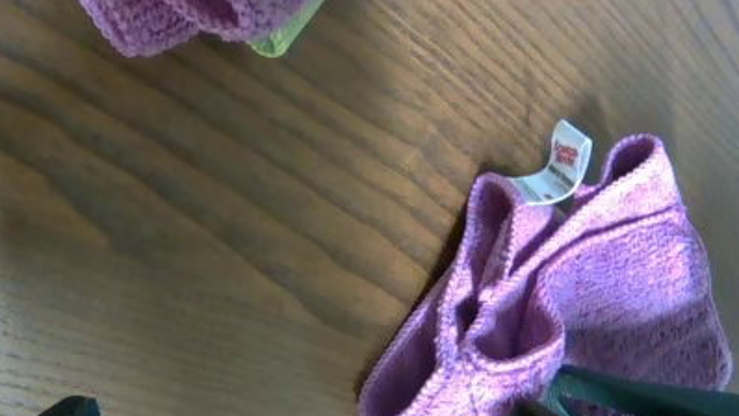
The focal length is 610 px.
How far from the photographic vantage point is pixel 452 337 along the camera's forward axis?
21.5 cm

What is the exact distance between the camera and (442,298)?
8.81 inches

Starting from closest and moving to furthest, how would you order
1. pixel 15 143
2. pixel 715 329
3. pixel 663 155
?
pixel 15 143
pixel 663 155
pixel 715 329

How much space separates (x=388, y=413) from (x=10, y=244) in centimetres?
13.7

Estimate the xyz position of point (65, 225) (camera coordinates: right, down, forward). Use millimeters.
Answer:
(-81, 5, 151)

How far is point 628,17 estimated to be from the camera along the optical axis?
0.29 meters

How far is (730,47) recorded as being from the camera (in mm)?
342

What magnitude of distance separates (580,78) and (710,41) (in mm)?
106

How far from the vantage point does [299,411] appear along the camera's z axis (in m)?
0.20

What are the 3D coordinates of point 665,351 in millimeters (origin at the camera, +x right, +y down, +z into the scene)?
(123, 61, 268)

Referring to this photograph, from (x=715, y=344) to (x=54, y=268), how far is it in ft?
0.88

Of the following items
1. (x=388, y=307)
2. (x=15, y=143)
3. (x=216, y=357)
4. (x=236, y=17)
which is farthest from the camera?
(x=388, y=307)

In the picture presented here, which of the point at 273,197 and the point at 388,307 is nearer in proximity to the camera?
the point at 273,197

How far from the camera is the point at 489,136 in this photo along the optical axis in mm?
242

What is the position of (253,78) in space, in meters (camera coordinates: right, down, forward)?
(-0.035, -0.039, 0.180)

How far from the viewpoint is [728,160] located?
1.170ft

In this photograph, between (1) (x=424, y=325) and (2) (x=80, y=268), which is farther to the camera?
(1) (x=424, y=325)

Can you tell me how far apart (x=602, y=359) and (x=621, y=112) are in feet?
0.37

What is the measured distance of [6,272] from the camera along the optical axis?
0.14m

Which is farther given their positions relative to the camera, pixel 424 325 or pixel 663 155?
pixel 663 155

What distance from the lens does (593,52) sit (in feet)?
0.90
